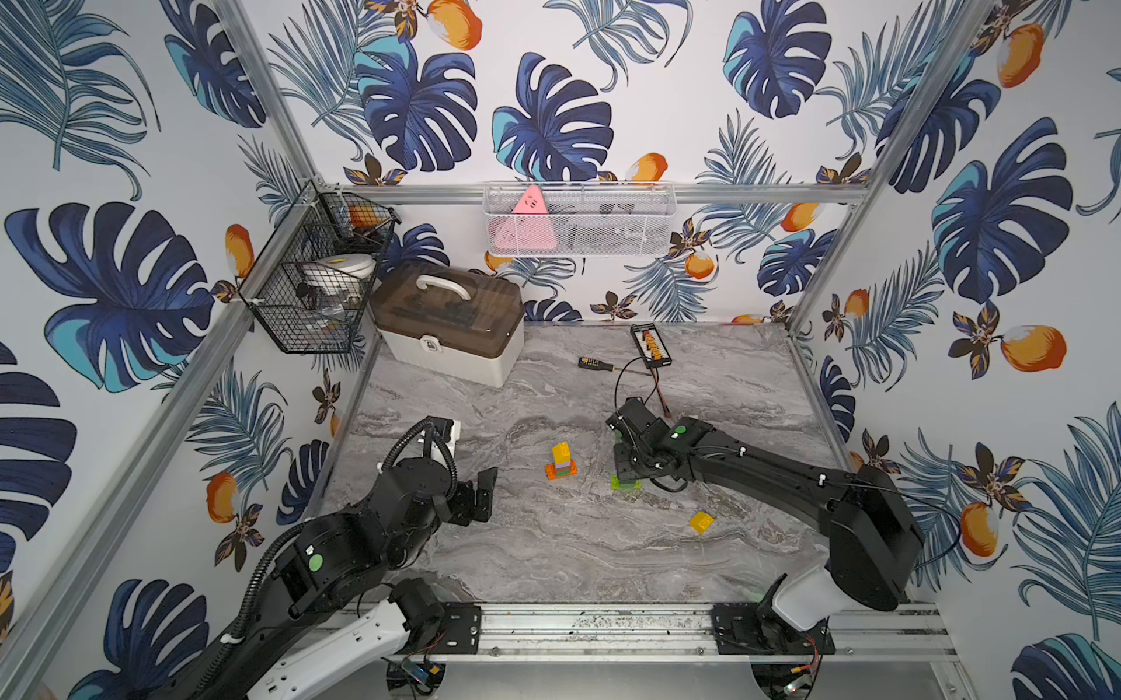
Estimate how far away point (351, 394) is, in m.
1.14
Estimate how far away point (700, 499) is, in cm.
91.4
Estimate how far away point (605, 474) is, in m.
0.95
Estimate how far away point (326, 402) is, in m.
1.02
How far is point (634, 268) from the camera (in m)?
1.14
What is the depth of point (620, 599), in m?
0.80
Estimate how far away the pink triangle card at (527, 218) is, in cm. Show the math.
True size ≈ 12.5 cm
Edge pixels: (527, 187), (527, 249)
Size in pixels = 249 − 187 = 62 px
Focal length ≈ 440 px
Depth = focal length × true size ÷ size in pixels = 440 × 12.5 ÷ 62 = 88.7 cm
